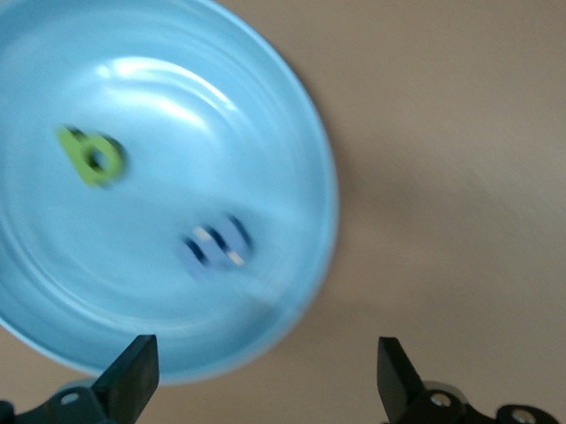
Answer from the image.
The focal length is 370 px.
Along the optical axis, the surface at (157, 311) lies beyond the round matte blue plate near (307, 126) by 4 centimetres.
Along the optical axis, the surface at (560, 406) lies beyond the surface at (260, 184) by 4 centimetres.
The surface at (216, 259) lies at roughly 20 centimetres from the camera.
